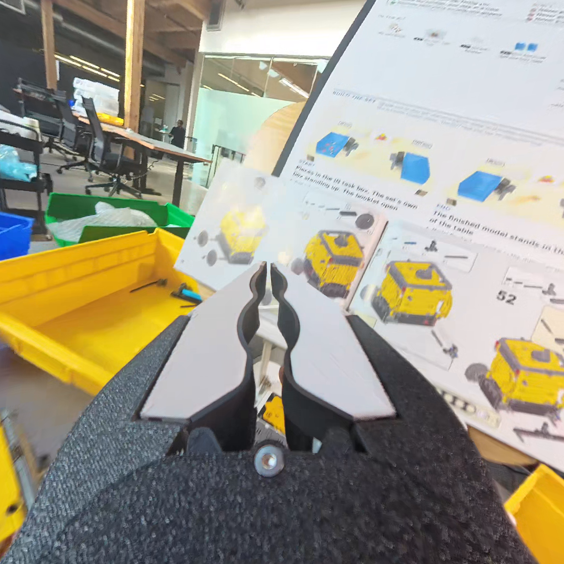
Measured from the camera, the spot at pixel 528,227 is 216 mm away.
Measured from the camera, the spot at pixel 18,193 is 2355 mm away.
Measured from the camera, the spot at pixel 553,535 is 260 mm away.
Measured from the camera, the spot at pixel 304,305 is 101 mm away.
